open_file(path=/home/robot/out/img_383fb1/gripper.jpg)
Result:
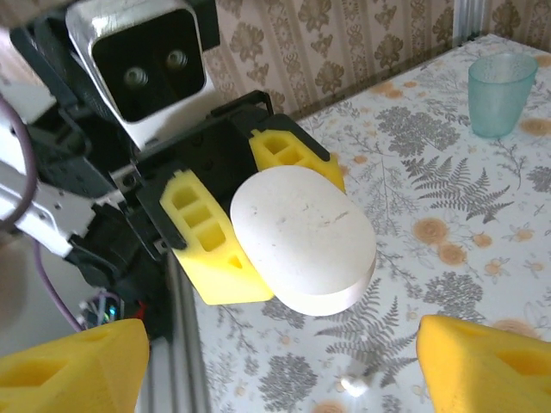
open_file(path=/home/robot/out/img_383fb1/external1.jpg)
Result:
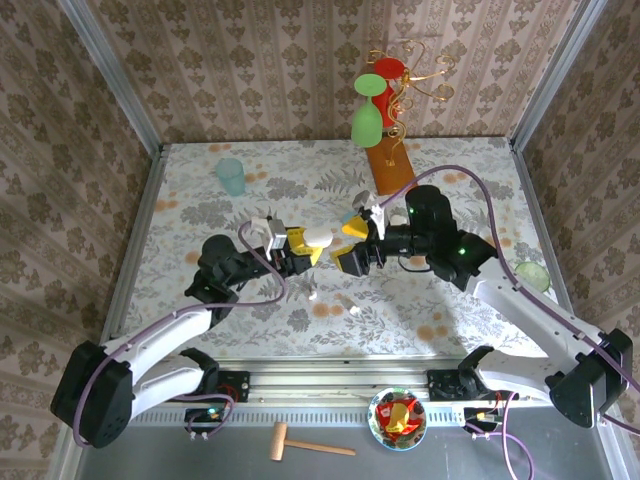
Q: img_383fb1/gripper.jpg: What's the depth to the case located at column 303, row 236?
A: 4.4 in
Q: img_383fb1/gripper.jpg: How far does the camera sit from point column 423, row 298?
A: 14.5 in
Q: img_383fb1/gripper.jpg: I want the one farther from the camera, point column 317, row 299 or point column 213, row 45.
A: point column 213, row 45
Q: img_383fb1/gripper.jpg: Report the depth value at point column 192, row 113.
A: 7.1 in
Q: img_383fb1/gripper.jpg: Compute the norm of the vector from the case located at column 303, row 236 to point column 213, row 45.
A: 4.0 in
